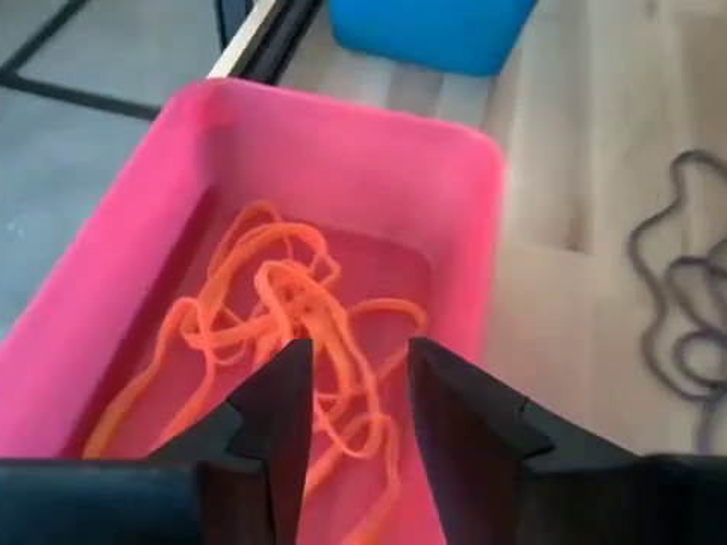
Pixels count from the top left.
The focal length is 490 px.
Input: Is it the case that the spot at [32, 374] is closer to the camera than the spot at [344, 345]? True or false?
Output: true
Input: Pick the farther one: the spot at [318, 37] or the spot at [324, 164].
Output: the spot at [318, 37]
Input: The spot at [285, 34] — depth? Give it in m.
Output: about 0.302 metres
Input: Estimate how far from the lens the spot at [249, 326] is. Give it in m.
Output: about 0.189 metres
